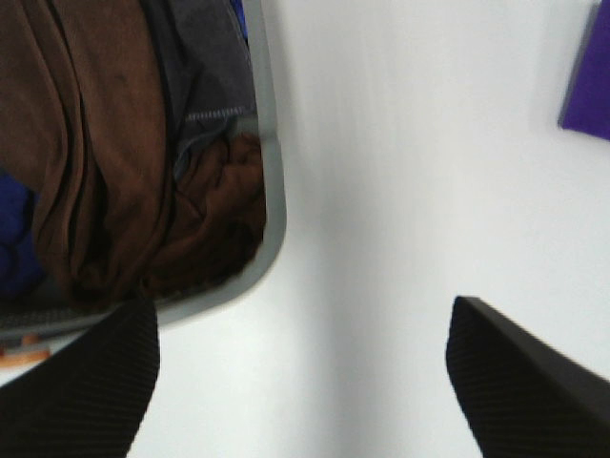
To reach the cloth at 83,138, the hand has to go left.
To be level with the cloth at 83,138, the gripper must still advance 23 cm.
